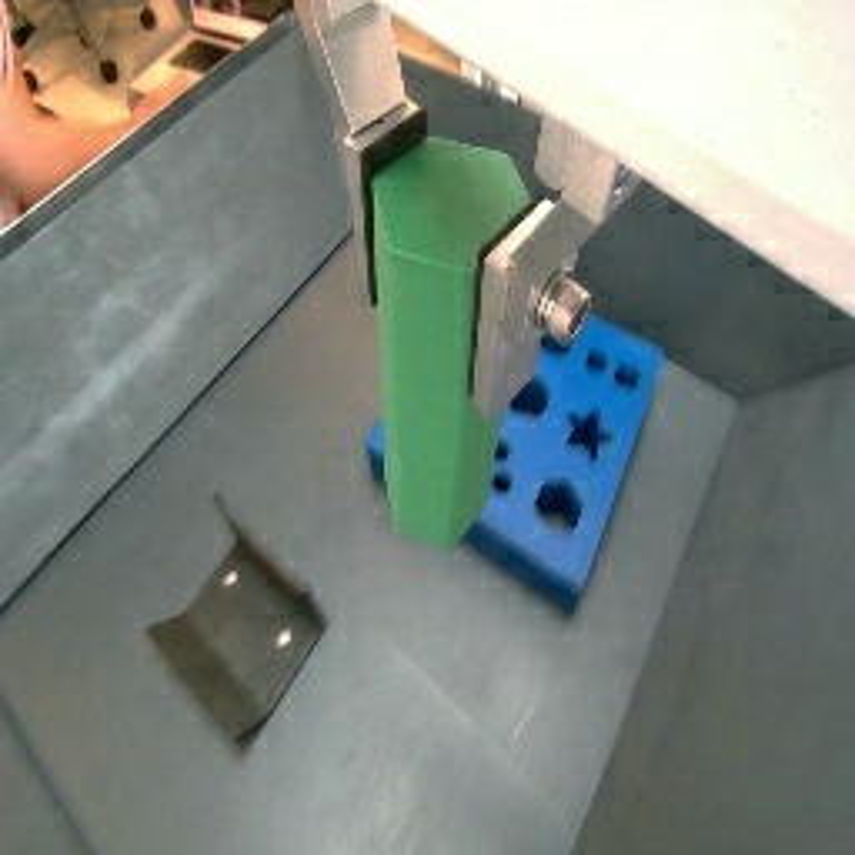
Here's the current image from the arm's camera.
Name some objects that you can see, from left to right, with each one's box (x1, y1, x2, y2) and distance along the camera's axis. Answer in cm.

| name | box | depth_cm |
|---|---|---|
| black metal bracket | [150, 498, 327, 741] | 49.5 |
| blue shape sorter board | [464, 317, 661, 611] | 51.1 |

